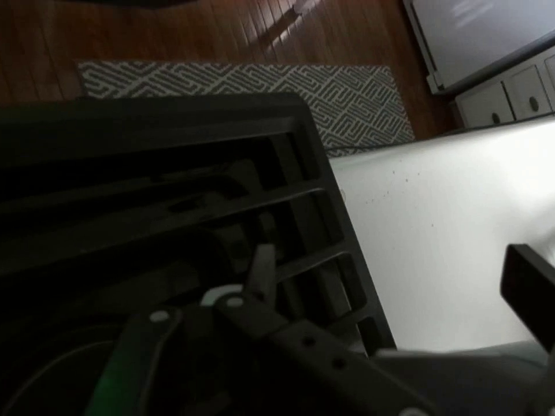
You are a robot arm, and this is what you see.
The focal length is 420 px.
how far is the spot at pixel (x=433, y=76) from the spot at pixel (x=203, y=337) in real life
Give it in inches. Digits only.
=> 101.2
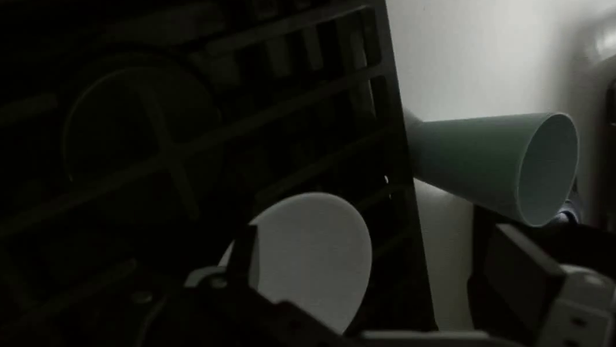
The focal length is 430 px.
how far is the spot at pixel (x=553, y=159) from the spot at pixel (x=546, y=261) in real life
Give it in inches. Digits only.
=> 10.8
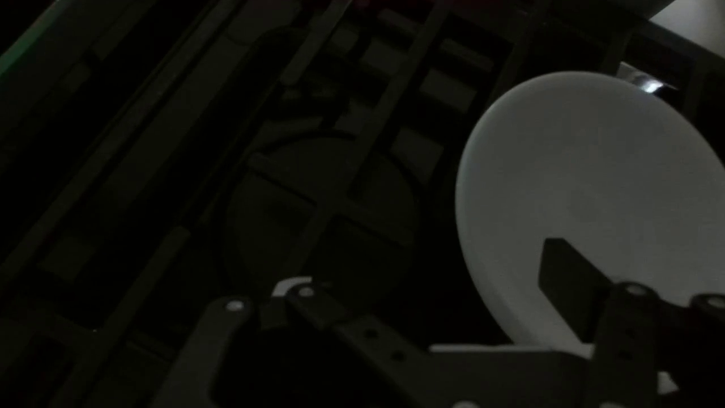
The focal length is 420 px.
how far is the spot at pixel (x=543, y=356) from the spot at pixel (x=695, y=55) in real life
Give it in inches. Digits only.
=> 10.1
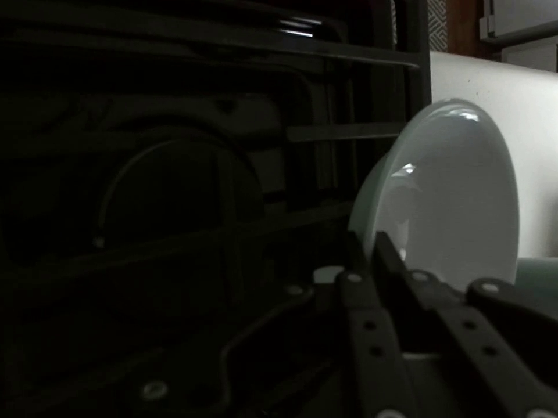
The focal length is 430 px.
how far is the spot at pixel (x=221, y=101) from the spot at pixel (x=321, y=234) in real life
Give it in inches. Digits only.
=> 4.7
